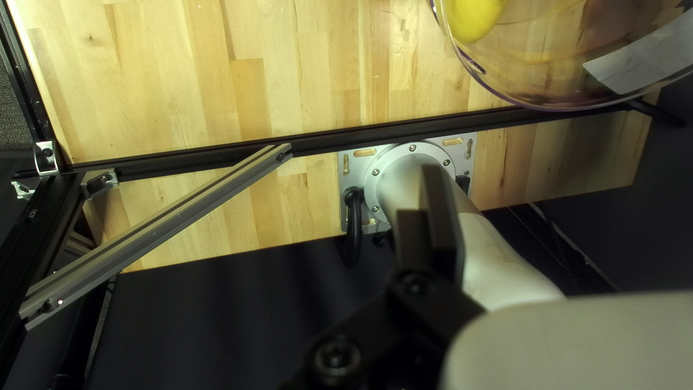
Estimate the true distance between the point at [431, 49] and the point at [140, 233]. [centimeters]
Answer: 37.2
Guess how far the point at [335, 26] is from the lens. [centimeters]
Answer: 55.1
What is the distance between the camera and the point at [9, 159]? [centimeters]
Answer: 134.5
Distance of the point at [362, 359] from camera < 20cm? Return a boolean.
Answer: True
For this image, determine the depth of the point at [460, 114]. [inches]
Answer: 25.3
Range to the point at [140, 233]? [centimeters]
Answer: 45.0
